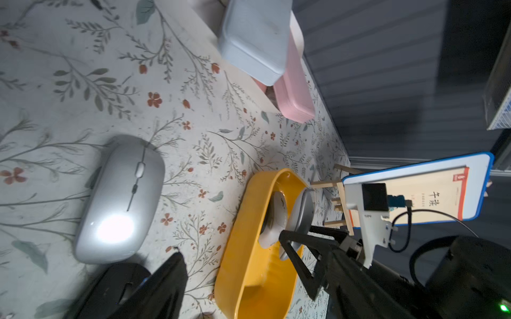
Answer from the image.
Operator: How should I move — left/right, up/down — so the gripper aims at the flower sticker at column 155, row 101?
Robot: left 11 cm, then up 5 cm
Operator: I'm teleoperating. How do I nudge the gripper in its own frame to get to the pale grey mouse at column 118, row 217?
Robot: left 13 cm, then down 3 cm, then forward 6 cm
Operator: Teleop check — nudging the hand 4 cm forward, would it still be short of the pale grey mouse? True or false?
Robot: true
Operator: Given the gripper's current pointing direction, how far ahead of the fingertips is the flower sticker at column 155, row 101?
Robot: around 15 cm
